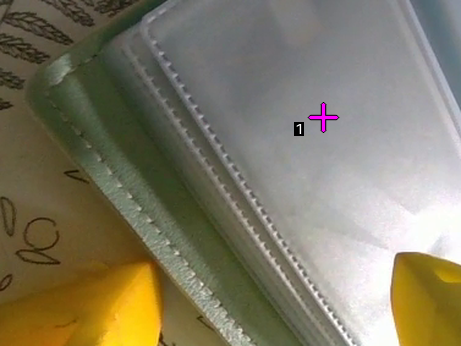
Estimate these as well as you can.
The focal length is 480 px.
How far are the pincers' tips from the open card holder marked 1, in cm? About 3.4 cm.
